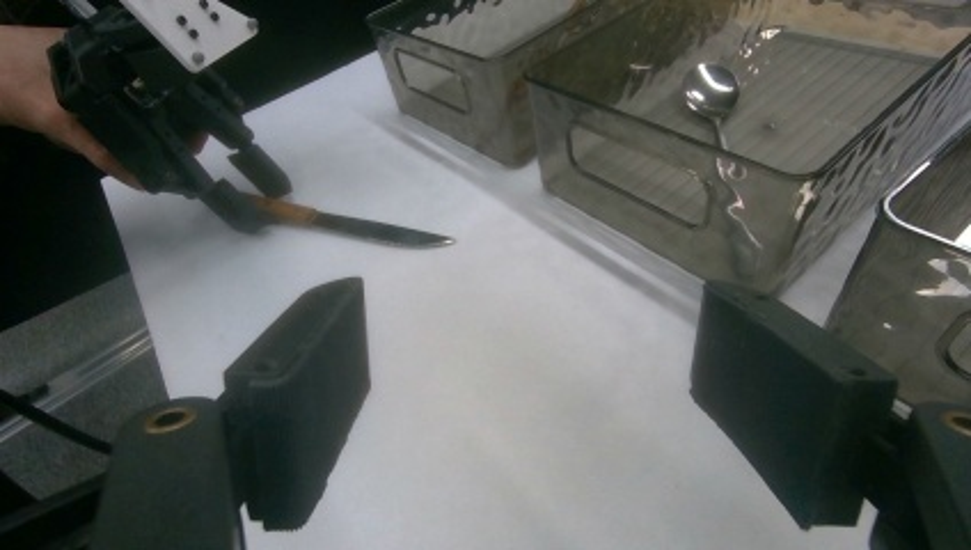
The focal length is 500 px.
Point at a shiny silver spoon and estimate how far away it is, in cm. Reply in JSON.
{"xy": [708, 85], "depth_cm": 32.3}
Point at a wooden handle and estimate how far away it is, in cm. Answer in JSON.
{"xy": [287, 211], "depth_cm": 33.8}
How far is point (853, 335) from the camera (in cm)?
18.9
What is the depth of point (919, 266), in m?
0.154
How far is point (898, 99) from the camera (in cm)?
19.2
